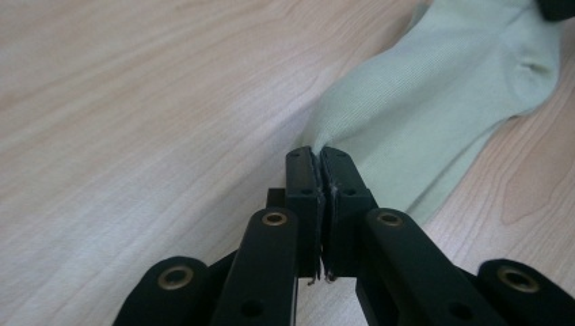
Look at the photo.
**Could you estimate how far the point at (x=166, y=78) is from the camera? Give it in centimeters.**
Around 16.8 centimeters.

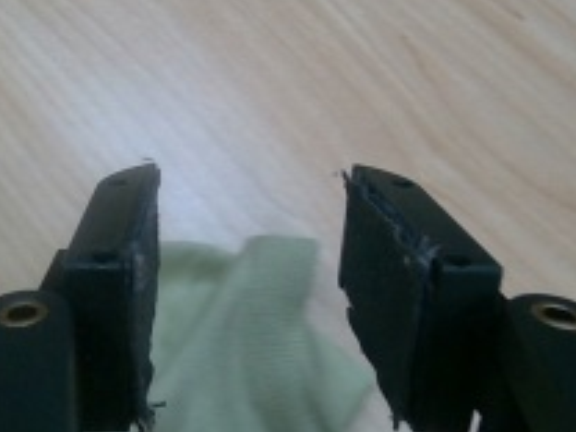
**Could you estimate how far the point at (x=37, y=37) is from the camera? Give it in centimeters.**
Around 20.9 centimeters.

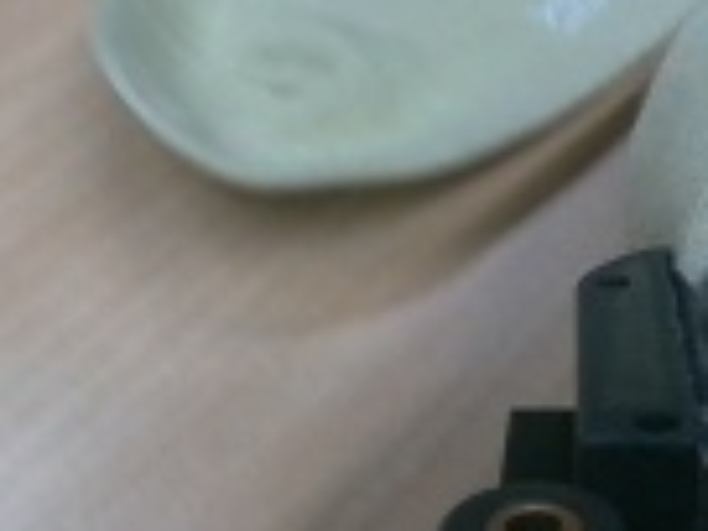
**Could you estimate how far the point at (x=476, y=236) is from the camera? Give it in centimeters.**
Around 17.4 centimeters.

